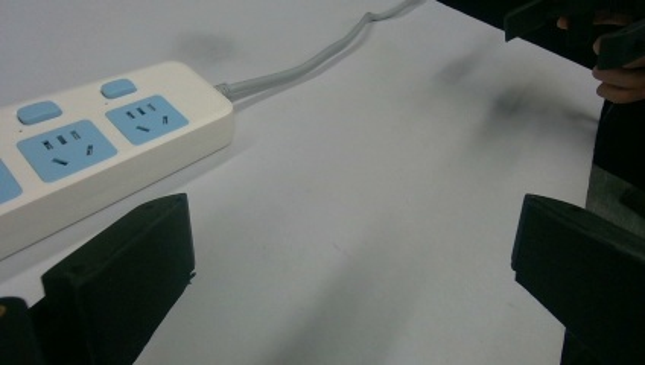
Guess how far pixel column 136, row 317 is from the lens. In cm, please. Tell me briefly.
Maybe 6.5cm.

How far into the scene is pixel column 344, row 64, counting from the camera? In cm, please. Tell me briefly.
About 33.4cm.

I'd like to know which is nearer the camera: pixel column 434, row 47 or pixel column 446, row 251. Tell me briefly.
Going with pixel column 446, row 251.

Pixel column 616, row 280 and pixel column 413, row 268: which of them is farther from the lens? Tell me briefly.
It's pixel column 413, row 268.

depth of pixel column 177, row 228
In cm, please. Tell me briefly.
Close to 7.7cm.

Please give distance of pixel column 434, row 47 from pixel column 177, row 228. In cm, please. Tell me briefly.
I get 40.6cm.

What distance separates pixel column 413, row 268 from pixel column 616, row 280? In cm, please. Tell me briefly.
14.2cm

